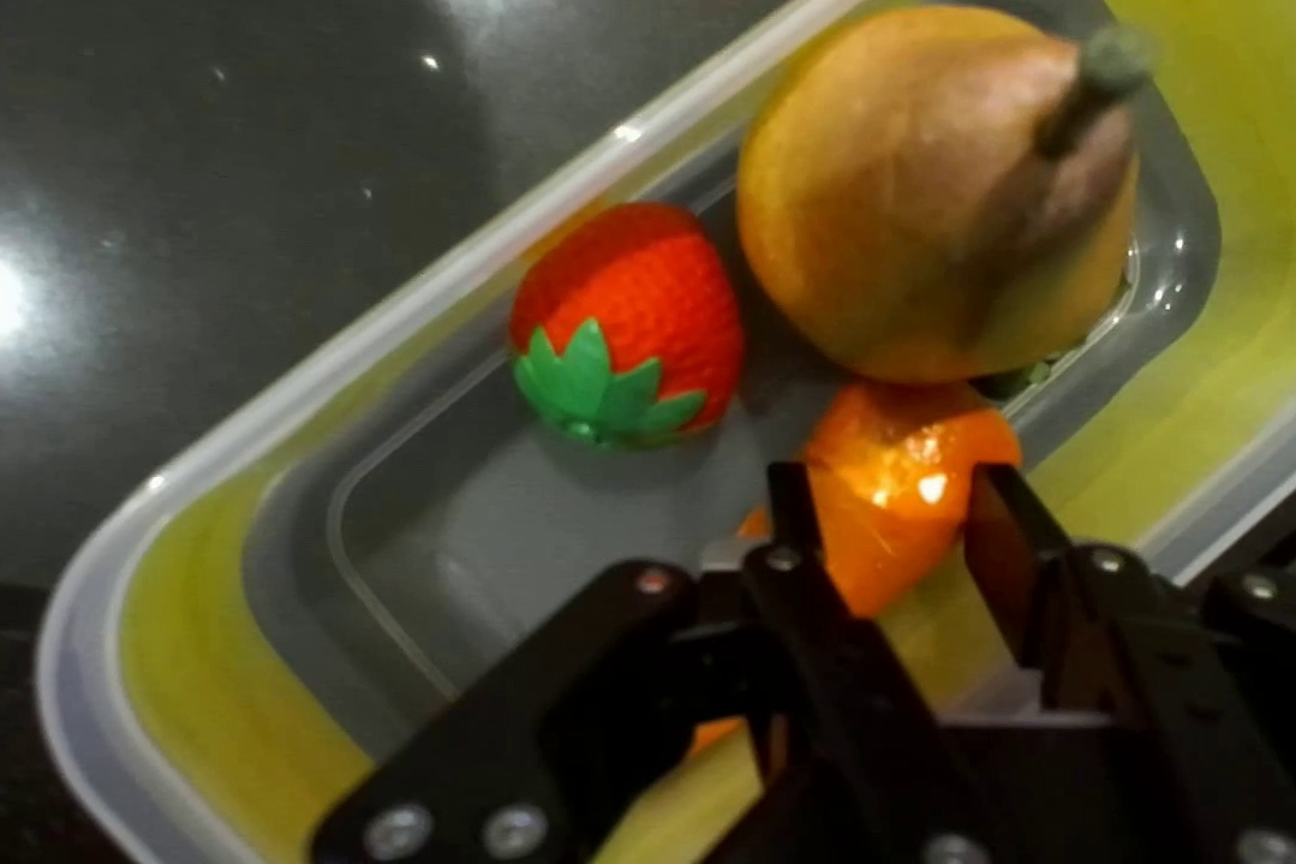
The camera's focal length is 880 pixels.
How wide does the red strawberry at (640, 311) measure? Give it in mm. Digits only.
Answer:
42
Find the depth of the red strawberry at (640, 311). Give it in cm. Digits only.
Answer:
15.1
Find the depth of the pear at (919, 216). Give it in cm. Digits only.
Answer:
13.1
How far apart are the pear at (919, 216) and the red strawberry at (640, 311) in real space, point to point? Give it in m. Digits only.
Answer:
0.049
